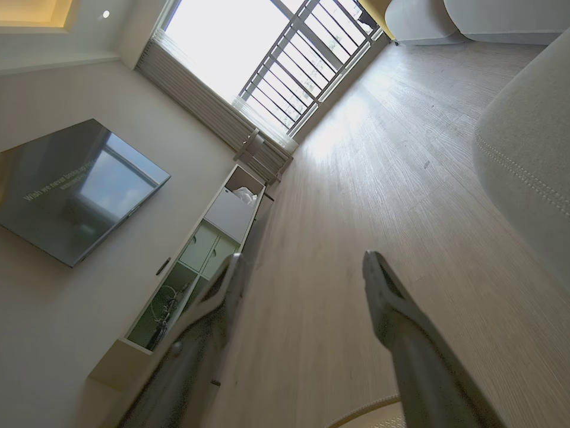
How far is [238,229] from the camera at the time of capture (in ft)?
6.98

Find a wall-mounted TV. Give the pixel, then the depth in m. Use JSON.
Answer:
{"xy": [51, 187], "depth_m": 1.786}

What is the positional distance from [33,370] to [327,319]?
50.02 inches

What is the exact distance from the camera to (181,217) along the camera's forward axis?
238.7 centimetres

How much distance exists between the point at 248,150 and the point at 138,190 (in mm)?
1374

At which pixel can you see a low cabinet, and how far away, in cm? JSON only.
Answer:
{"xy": [206, 238], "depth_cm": 190.3}

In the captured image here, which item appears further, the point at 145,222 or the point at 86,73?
the point at 86,73

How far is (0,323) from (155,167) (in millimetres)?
1473

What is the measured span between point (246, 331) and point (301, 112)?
291.5 centimetres

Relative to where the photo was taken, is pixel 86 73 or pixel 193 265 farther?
pixel 86 73

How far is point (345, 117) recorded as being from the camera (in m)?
2.53

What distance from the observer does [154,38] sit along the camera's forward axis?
3284mm

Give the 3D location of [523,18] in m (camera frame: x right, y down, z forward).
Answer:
(0.701, -0.575, 0.801)

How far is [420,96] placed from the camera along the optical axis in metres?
1.51

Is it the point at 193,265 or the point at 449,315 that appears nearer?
the point at 449,315

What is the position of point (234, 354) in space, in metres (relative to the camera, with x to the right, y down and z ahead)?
(-0.250, 0.698, 1.473)

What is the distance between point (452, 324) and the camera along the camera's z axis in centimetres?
61.9

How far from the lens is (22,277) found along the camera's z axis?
1.46 metres

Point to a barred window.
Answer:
[278, 53]

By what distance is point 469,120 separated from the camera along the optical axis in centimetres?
101.0
